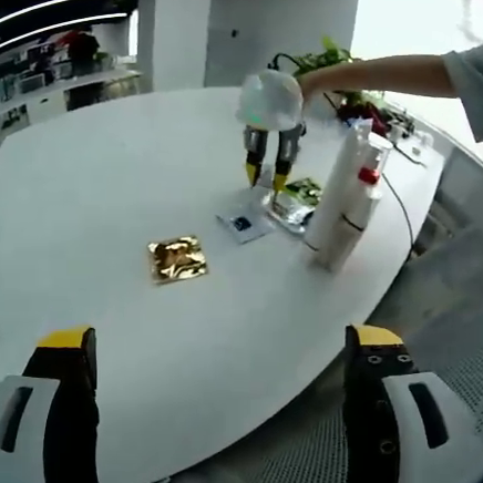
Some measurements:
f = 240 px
width check, the gold packet at column 176, row 258 vs 8 centimetres: is it wider
Yes or no?
=> No
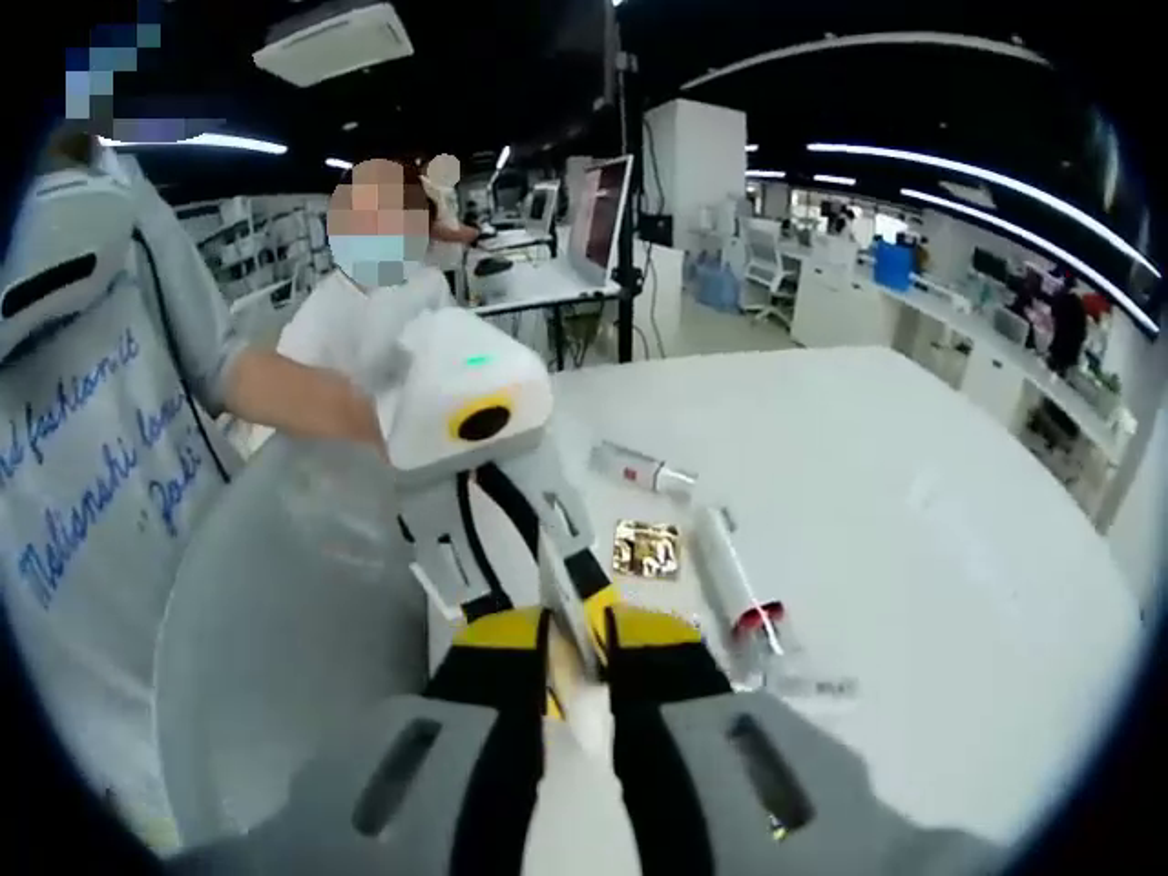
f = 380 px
width check, the gold foil packet at column 646, row 548 vs 3 centimetres: is it wider
Yes or no?
=> Yes
